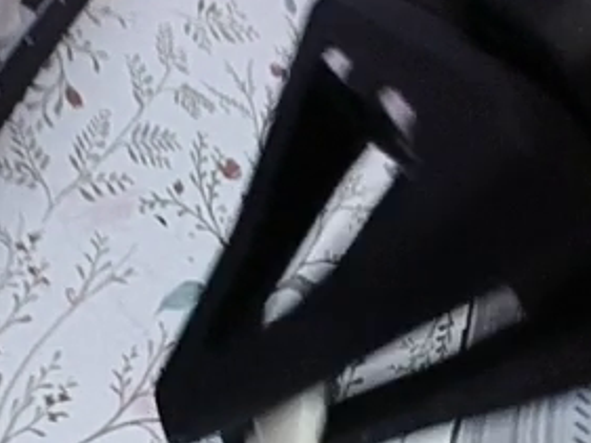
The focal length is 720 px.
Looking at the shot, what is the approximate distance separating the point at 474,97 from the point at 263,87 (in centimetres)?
30.3

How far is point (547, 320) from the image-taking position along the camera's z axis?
0.101 metres

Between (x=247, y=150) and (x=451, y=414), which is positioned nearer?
(x=451, y=414)

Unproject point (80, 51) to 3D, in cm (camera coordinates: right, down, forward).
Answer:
(-9.6, -7.8, 30.9)

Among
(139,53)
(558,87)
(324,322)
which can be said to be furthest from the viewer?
(139,53)

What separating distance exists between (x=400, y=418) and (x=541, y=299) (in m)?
0.029

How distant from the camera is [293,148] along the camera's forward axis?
116mm

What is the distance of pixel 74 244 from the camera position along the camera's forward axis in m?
0.265

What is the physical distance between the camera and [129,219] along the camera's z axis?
285 millimetres

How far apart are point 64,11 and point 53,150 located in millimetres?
64

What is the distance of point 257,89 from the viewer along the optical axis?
369 mm

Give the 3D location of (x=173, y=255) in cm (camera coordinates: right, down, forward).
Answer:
(-5.0, 1.3, 29.0)

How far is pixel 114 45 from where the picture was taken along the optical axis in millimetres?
323

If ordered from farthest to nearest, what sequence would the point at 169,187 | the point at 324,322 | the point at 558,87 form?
the point at 169,187, the point at 324,322, the point at 558,87

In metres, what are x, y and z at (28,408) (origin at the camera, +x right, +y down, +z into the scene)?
(-0.091, 0.062, 0.225)

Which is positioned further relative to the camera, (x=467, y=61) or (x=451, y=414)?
(x=451, y=414)

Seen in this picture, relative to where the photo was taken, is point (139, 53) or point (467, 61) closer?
point (467, 61)

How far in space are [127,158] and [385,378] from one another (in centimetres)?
20.8

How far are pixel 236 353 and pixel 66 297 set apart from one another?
0.555 ft

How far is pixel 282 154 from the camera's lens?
11.6 cm

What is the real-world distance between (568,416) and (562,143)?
1.265 feet

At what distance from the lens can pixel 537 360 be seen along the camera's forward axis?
3.95 inches

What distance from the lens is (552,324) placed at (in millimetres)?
101
